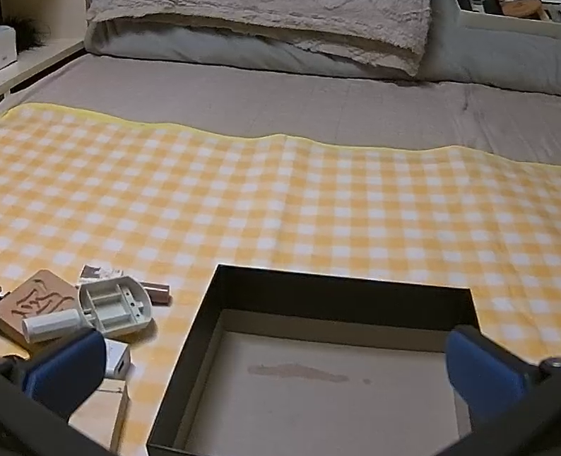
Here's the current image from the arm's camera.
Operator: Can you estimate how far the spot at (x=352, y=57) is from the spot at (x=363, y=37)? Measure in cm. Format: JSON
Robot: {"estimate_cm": 5.1}
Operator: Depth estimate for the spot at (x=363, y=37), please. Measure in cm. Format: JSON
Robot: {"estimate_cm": 95.2}
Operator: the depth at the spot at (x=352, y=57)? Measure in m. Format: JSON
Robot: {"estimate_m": 0.990}
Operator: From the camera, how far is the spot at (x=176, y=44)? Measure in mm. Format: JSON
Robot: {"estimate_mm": 1021}
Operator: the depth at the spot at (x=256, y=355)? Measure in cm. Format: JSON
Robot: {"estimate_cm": 40.8}
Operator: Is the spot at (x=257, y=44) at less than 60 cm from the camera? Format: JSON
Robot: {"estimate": false}
